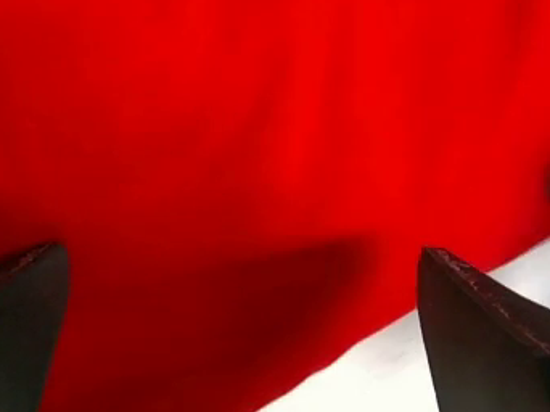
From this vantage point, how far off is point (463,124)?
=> 0.227 m
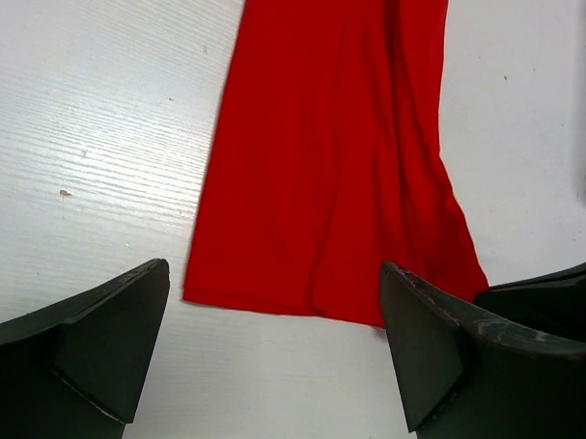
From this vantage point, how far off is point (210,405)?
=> 0.288 m
